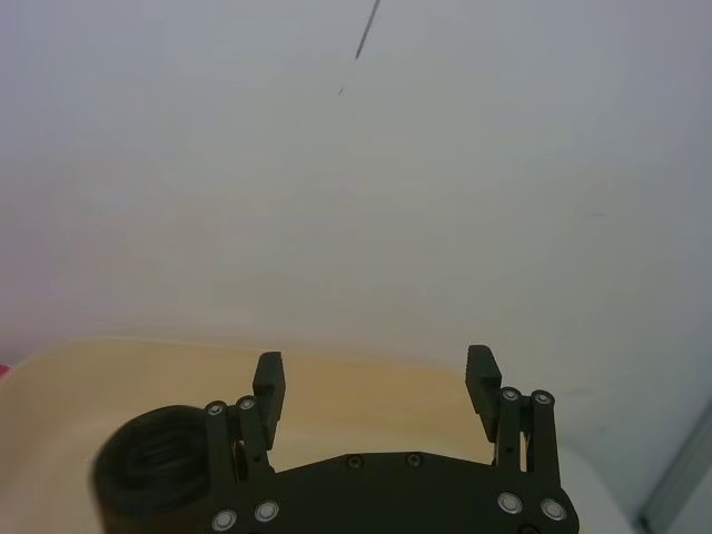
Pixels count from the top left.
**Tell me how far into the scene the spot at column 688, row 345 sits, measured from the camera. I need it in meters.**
0.370 meters or so.

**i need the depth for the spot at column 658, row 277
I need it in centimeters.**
It's roughly 34.7 centimeters from the lens.

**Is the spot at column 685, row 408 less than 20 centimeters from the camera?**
No

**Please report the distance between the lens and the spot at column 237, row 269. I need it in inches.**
Approximately 14.5 inches.

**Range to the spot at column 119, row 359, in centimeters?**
I'd say 33.2 centimeters.

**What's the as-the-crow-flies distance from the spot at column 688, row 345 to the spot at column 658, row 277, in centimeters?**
About 7.5 centimeters apart.

